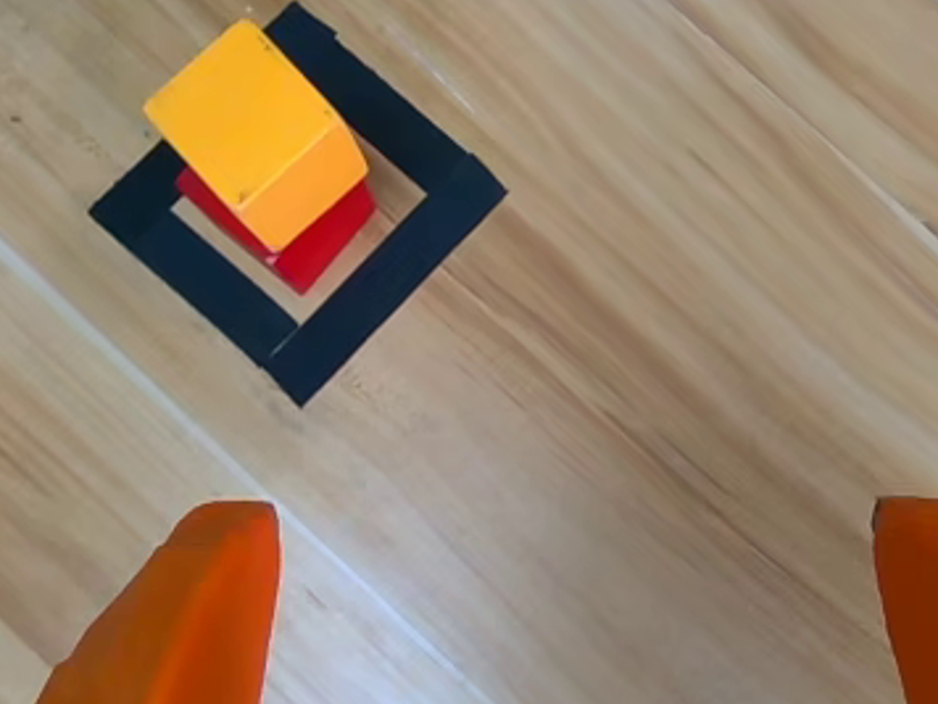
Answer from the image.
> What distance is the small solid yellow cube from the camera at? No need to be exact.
The camera sees the small solid yellow cube at a depth of 27 cm.
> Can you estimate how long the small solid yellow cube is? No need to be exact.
At full length, the small solid yellow cube measures close to 5 cm.
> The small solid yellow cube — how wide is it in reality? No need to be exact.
In reality, the small solid yellow cube is 4 cm wide.
